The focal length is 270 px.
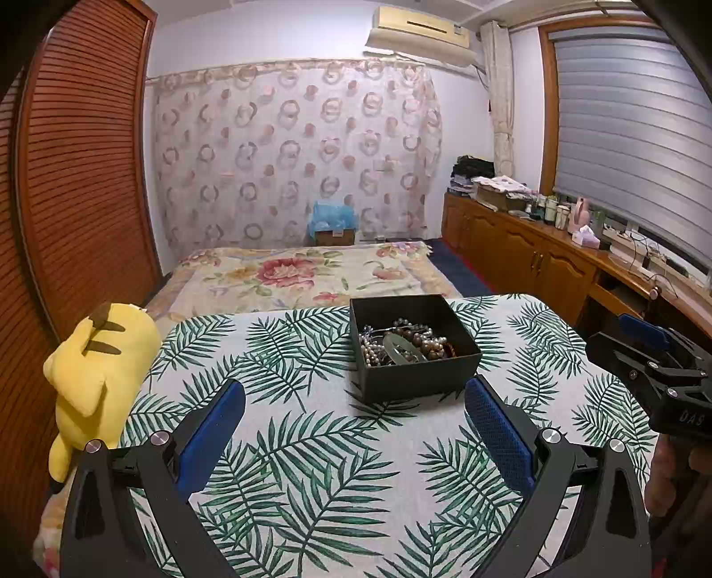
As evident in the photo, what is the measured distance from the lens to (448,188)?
2.183 meters

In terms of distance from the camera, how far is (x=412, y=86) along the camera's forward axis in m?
1.658

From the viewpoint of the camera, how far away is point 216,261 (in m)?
1.242

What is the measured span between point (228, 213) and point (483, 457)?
2.193m

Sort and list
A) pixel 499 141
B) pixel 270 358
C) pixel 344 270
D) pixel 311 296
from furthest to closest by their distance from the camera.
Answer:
pixel 499 141, pixel 344 270, pixel 311 296, pixel 270 358

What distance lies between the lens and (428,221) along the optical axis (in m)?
2.293

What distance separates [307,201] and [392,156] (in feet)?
2.529

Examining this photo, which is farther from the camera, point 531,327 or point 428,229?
point 428,229

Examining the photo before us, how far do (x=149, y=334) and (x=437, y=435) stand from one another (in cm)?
65.5

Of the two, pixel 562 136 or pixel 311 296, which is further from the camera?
pixel 562 136

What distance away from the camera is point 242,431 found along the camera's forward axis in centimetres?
24.1

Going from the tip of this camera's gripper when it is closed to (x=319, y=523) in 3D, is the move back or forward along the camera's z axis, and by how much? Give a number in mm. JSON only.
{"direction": "forward", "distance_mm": 36}

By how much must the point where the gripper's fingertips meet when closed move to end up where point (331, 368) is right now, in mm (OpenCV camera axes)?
(-29, 46, 196)

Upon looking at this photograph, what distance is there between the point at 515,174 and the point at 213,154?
2379 millimetres

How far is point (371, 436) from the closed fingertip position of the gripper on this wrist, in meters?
0.150

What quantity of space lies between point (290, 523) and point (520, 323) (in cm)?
43.9

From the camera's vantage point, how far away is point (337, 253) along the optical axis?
1420mm

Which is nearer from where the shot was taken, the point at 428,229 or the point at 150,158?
the point at 150,158

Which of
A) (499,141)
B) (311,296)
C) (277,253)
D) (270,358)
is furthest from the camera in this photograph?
(499,141)

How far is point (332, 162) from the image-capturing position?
1915 mm

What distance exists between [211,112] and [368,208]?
1507mm

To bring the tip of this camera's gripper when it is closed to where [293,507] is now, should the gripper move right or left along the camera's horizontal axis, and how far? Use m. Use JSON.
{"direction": "left", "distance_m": 0.051}

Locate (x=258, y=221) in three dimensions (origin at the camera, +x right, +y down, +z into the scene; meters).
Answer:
(-0.762, -0.642, 1.994)

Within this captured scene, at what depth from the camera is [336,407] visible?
10.87 inches

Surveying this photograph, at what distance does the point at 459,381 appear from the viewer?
0.927 feet

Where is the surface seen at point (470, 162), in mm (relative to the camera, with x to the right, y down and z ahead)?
(940, -1153, 1887)

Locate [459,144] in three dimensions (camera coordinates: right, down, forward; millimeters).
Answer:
(897, -1377, 1967)
